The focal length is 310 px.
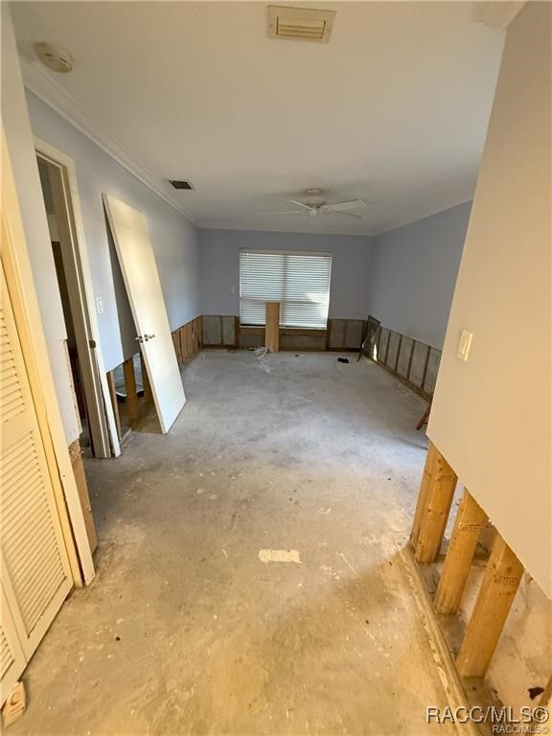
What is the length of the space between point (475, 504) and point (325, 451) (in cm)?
160

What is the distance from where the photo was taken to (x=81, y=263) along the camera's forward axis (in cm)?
217

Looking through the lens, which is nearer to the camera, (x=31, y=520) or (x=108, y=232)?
(x=31, y=520)

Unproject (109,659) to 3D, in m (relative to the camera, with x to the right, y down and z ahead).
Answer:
(-0.67, 1.17, 1.25)

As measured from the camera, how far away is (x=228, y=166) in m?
2.80

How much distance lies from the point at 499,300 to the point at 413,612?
4.74 ft

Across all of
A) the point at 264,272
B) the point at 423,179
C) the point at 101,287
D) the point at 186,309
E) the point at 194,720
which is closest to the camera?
the point at 194,720

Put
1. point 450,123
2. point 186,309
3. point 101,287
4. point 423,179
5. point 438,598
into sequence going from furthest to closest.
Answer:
point 186,309, point 423,179, point 101,287, point 450,123, point 438,598

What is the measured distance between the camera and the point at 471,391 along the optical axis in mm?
1241

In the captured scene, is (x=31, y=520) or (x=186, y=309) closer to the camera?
(x=31, y=520)

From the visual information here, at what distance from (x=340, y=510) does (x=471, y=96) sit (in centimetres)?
250

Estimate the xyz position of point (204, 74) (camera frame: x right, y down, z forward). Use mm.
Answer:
(-357, -1467, 1562)

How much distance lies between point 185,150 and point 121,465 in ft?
8.43

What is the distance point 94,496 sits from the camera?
2143 millimetres

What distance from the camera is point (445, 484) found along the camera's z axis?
60.8 inches

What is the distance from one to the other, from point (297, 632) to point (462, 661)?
0.65 m

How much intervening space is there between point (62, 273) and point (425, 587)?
331 centimetres

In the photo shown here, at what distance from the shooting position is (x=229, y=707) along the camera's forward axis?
1127 millimetres

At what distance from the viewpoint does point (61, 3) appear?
3.87ft

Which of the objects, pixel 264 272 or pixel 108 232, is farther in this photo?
pixel 264 272

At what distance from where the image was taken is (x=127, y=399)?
3.19 meters

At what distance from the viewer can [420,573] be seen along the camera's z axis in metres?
1.64

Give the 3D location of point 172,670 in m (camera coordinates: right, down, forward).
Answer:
(-0.40, 1.19, 1.23)
